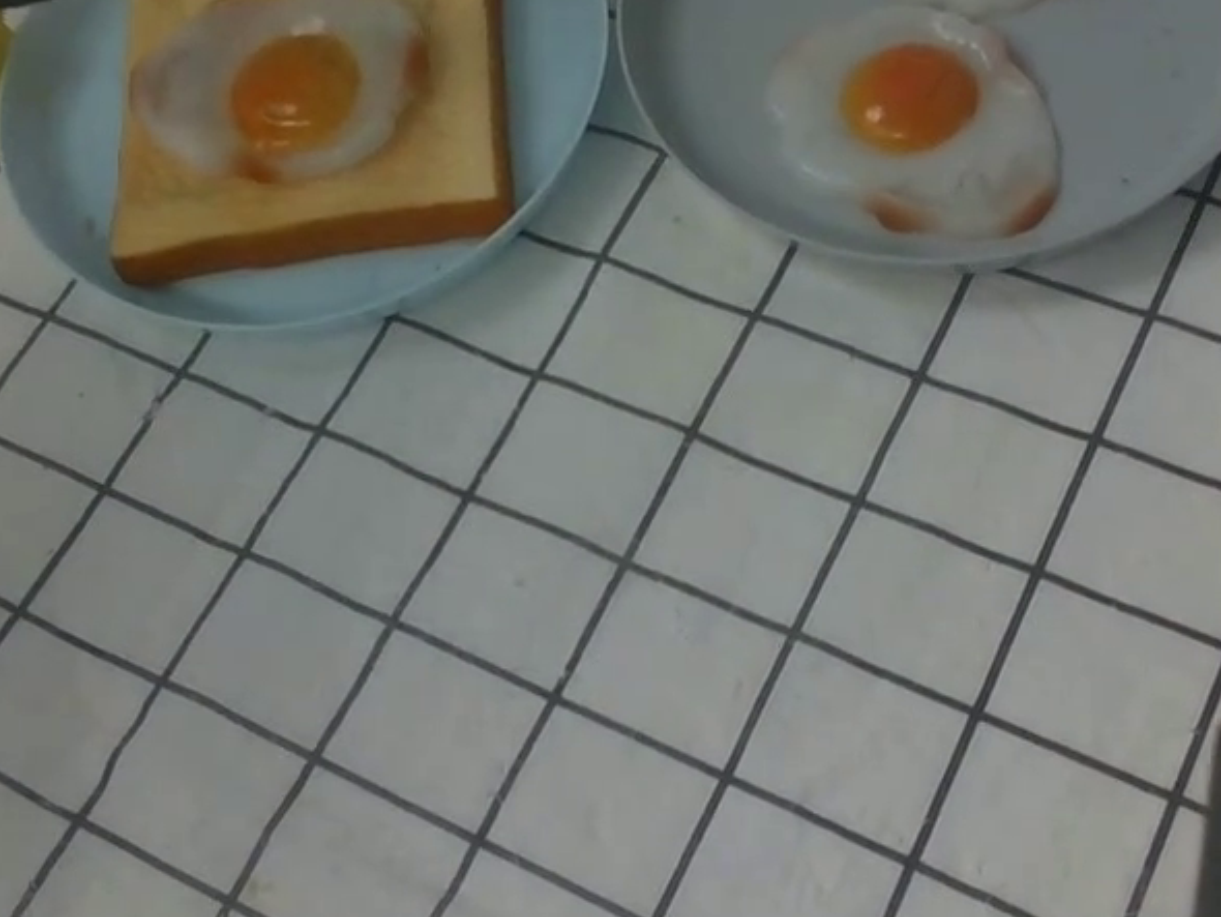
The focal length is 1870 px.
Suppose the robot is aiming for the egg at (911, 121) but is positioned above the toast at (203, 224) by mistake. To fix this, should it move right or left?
right

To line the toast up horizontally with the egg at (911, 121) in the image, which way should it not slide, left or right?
left

